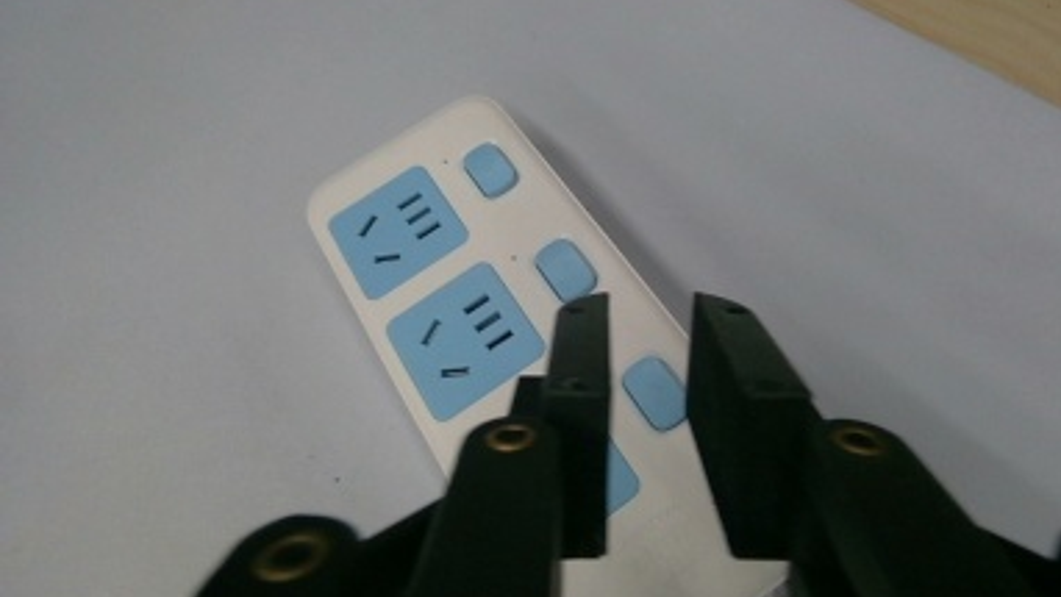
* **the white power strip near x=465, y=242–the small blue button near x=651, y=384 distance (inches):** 3
* **the small blue button near x=651, y=384 depth value (inches):** 6
